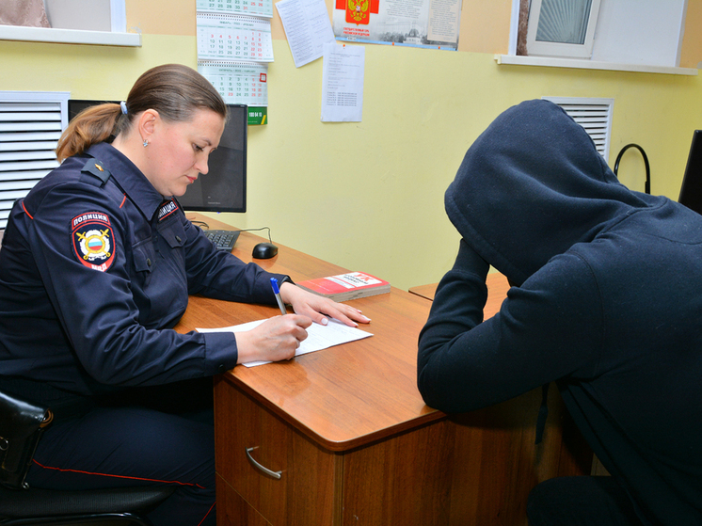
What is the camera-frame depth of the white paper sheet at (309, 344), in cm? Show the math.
Edge pixels: (197, 329), (371, 335)
True size parallel to the image plane ~ 39.2 cm
Size in the image = sqrt((371 - 197)**2 + (335 - 329)**2) = 174 px
Focal length ~ 590 px
Depth = focal length * true size / size in the image = 590 * 39.2 / 174 = 132.9 cm
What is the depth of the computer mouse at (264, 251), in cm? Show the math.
Edge pixels: (252, 250), (277, 250)
True size parallel to the image plane ~ 8.4 cm
Size in the image = 277 - 252 = 25 px
Depth = focal length * true size / size in the image = 590 * 8.4 / 25 = 198.2 cm
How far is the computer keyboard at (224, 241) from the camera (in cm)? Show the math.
Edge pixels: (204, 231), (239, 233)
True size parallel to the image plane ~ 12.6 cm
Size in the image = sqrt((239 - 204)**2 + (233 - 231)**2) = 35 px
Depth = focal length * true size / size in the image = 590 * 12.6 / 35 = 212.4 cm
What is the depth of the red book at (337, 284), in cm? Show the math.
Edge pixels: (297, 284), (390, 290)
True size parallel to the image plane ~ 25.4 cm
Size in the image = sqrt((390 - 297)**2 + (290 - 284)**2) = 93 px
Depth = focal length * true size / size in the image = 590 * 25.4 / 93 = 161.1 cm
